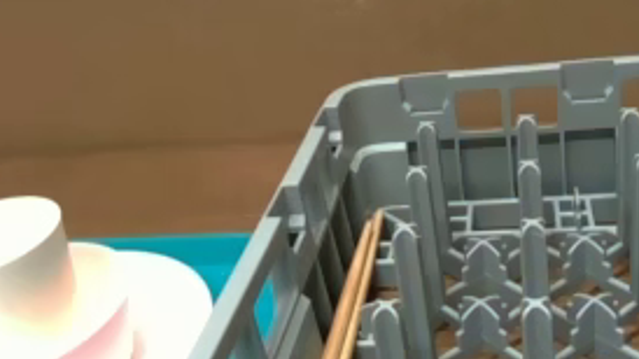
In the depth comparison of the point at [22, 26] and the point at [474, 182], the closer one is the point at [474, 182].
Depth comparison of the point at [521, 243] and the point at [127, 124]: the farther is the point at [127, 124].
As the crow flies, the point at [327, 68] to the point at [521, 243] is 11.0 inches.
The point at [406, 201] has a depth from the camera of 19.0 inches.
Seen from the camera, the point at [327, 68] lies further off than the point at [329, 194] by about 8.4 inches.
